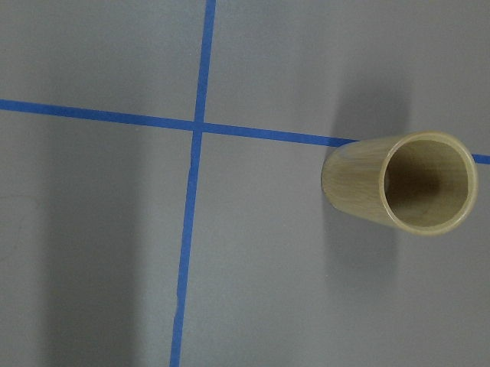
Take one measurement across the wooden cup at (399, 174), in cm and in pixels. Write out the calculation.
Physical size: about 7.2 cm
Edge pixels: (399, 135), (399, 228)
Size in the image = 228 - 135 = 93 px
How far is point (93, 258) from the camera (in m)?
0.369
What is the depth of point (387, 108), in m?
0.401
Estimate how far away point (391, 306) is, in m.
0.411
